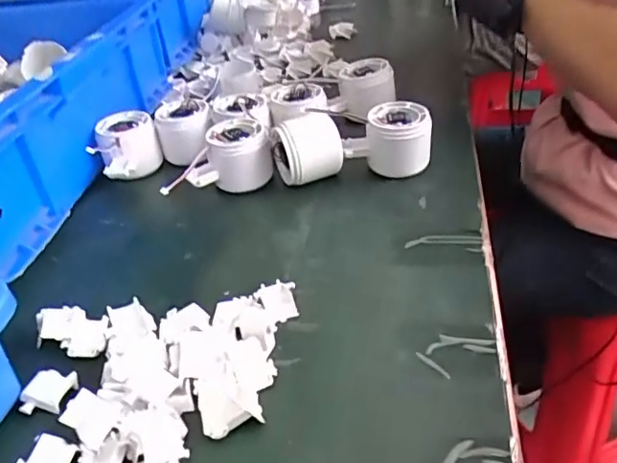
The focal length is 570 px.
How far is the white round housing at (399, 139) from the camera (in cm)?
52.8
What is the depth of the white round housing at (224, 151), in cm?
53.1
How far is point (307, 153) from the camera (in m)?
0.497
